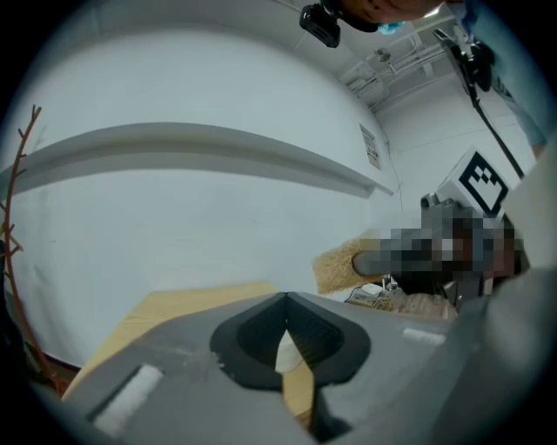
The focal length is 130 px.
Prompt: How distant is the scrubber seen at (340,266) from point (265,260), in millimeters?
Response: 630 mm.

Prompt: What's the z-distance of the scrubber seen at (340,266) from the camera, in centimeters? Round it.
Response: 14 cm.

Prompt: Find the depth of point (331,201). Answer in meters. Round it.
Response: 1.03 m.

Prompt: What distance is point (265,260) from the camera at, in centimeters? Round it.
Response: 73 cm.

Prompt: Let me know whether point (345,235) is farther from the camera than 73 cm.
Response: Yes.

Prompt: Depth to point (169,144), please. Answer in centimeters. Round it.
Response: 48 cm.

